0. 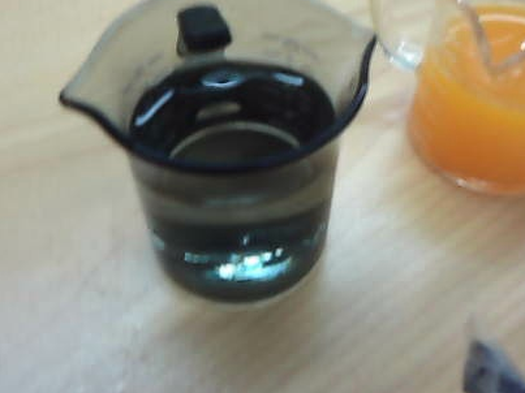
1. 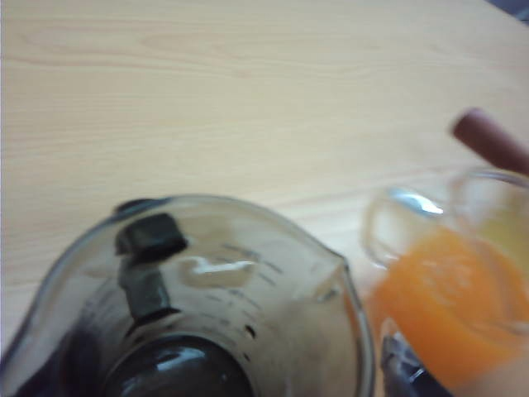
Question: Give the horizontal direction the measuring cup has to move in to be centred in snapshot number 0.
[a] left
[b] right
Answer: [a] left

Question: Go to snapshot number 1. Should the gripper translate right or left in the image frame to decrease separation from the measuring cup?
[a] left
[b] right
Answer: [a] left

